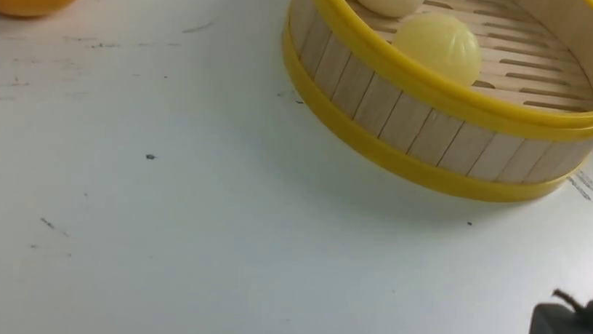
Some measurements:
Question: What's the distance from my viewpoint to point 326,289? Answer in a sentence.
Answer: Point 326,289 appears at a camera distance of 306 millimeters.

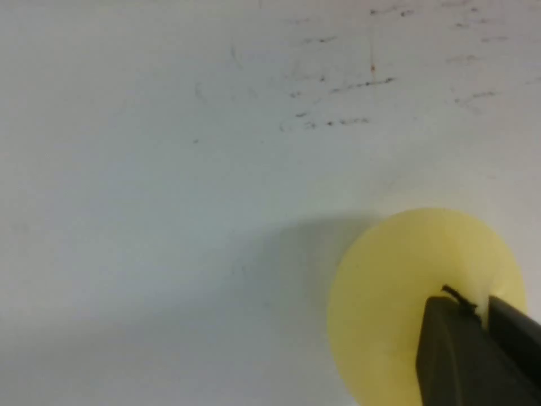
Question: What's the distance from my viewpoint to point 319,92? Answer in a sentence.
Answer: Point 319,92 appears at a camera distance of 146 millimeters.

